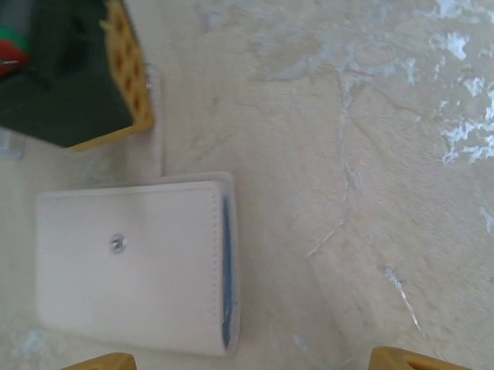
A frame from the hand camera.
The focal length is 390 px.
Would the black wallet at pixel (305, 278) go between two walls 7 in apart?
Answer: This image doesn't seem to have a black wallet in it.
Quick check: width of the wallet at pixel (127, 269)? I need it in inches. Tell me briefly.
Answer: Around 3 in across.
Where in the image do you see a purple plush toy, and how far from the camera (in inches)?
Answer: I can't spot any purple plush toy.
